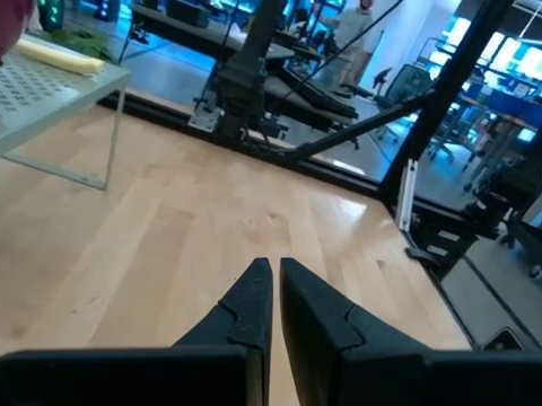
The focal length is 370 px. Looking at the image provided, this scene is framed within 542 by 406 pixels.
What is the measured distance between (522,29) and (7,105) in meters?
4.964

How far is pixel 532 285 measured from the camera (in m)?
2.914

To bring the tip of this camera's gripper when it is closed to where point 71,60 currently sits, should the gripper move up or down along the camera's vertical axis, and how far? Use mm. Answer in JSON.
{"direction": "up", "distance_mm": 152}

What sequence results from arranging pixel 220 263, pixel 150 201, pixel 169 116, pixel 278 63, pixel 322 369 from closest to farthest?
pixel 322 369 → pixel 220 263 → pixel 150 201 → pixel 169 116 → pixel 278 63

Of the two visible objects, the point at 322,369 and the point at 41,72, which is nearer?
the point at 322,369

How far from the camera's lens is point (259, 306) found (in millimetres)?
74

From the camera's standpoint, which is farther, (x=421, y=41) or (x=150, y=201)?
(x=421, y=41)

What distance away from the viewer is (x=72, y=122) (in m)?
0.585

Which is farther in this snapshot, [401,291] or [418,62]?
[418,62]

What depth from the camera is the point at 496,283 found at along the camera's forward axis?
2722 millimetres

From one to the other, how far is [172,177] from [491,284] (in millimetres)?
2775

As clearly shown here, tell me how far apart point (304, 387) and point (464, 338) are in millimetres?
473

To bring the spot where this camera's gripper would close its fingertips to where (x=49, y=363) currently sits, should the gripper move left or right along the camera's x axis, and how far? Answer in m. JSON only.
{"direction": "left", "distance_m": 0.022}

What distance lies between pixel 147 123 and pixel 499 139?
3.907m

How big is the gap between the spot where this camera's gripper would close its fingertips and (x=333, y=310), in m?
0.039

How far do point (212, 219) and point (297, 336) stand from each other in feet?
1.387

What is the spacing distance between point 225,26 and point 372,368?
1.373 m

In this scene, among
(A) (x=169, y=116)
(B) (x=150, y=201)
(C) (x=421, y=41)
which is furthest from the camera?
(C) (x=421, y=41)

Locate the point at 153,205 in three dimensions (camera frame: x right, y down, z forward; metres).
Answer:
(-0.156, 0.004, 0.469)

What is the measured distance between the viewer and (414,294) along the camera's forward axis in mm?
523

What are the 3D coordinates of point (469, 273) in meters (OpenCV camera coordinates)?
(1.394, 0.501, 2.700)

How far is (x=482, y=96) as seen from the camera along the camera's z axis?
3837 mm

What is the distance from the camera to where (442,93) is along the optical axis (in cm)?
72.5

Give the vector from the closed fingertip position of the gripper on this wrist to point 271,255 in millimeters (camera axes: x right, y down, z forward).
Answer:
(-1, 48, 367)

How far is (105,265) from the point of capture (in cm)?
34.7

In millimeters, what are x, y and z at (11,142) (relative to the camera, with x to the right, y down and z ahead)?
(-154, -36, 204)

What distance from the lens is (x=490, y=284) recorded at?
2.665 metres
